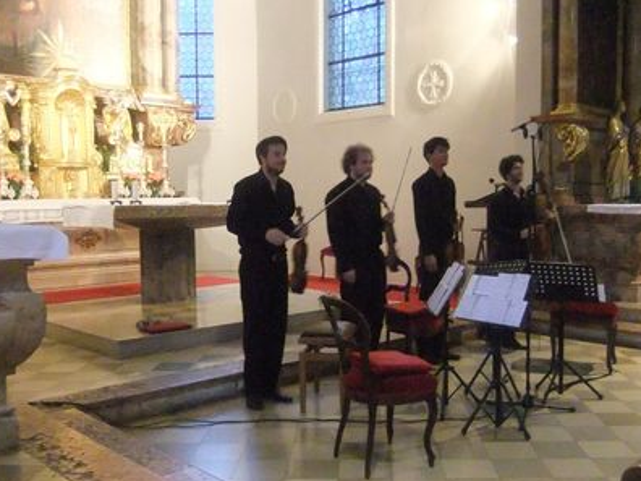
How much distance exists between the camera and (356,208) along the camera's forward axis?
4732 mm

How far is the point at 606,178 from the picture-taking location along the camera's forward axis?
7.75m

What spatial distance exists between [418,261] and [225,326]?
1.88m

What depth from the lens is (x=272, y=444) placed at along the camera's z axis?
3.93 metres

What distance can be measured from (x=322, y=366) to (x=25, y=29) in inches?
268

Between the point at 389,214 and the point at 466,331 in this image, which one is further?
the point at 466,331

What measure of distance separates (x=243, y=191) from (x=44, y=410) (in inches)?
65.0

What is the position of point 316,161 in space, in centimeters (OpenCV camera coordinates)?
(-6, -125, 1161)

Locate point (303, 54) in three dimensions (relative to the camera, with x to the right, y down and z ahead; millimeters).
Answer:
(-262, -2968, 11779)

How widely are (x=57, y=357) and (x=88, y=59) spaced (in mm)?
5543

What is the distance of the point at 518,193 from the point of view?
576 centimetres

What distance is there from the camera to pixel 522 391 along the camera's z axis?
192 inches

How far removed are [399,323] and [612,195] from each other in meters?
4.00

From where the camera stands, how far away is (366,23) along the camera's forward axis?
11.0m

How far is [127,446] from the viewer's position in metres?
3.53

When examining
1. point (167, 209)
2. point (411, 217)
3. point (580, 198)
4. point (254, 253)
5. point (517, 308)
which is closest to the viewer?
point (517, 308)

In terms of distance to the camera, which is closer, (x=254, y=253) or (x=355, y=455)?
(x=355, y=455)

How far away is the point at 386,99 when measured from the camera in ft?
34.1

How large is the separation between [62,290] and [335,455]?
6063 mm

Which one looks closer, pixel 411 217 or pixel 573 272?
pixel 573 272

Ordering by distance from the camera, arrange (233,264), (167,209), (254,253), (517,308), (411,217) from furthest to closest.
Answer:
(233,264) → (411,217) → (167,209) → (254,253) → (517,308)

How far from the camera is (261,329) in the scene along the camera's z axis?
4477 millimetres

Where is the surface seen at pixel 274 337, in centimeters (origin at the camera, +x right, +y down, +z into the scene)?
(-28, 60, 454)
